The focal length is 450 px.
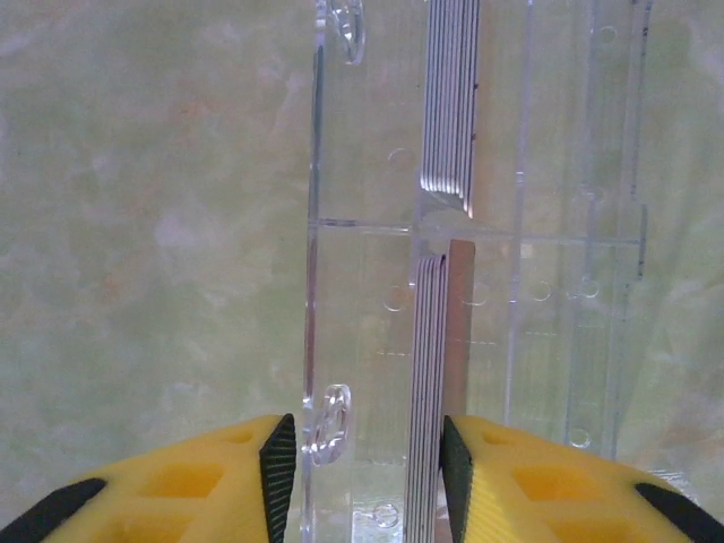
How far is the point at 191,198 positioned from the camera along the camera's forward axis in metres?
0.199

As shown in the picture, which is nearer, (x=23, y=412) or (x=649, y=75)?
(x=649, y=75)

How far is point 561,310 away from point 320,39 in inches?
5.95

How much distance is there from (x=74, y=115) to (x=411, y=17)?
15.9 cm

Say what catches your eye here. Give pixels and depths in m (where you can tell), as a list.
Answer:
- clear rack (317,170)
- credit cards (430,386): 0.094 m

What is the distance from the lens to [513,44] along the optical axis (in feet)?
0.579

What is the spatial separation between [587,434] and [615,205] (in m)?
0.094

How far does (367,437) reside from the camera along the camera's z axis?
194 mm

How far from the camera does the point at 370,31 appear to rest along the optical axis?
0.603 feet

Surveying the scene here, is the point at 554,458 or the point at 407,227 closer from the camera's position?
the point at 554,458

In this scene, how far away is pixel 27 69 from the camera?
0.206m

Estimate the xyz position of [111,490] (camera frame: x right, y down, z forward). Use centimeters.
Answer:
(-3.4, 3.0, 6.0)

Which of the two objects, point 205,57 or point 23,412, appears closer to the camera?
point 205,57

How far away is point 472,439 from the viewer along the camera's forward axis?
0.078m

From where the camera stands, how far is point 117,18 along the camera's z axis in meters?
0.198

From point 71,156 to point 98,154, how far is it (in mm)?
14

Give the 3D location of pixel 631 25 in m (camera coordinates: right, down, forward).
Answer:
(0.104, -0.095, 0.170)

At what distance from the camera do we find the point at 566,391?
18.2cm
